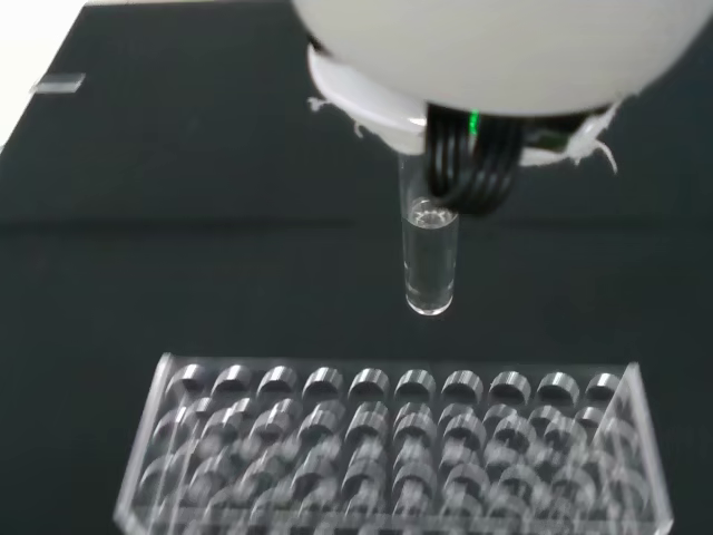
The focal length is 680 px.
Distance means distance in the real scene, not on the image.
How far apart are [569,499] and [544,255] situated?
180mm

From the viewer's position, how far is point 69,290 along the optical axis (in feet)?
1.583

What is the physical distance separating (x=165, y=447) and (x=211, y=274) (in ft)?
0.494

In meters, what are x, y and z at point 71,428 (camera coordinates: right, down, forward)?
(-0.173, 0.096, 0.413)

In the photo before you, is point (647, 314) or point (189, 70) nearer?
point (647, 314)

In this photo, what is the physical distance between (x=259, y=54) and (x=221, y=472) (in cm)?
43.0

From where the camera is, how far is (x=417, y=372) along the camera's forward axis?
1.381 ft

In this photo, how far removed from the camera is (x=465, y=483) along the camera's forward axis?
38.0 centimetres

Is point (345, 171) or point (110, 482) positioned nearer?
point (110, 482)

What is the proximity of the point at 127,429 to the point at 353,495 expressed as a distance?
0.471 ft

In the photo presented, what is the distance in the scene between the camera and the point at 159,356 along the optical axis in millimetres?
446

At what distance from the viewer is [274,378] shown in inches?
16.81

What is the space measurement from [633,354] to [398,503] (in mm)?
181

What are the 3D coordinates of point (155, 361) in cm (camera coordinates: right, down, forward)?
(-13.2, 6.0, 44.3)

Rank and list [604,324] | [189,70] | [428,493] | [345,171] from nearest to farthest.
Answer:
[428,493]
[604,324]
[345,171]
[189,70]

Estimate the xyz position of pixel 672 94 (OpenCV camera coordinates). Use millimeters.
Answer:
(276, -154, 606)

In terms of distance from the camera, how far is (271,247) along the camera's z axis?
0.504 m

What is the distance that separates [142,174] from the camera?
559 mm

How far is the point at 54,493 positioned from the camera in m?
0.387

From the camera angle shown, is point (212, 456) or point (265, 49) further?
point (265, 49)

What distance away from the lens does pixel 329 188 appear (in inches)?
21.36

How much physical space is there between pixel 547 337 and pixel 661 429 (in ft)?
0.279

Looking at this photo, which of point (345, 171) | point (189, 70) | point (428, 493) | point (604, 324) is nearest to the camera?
point (428, 493)
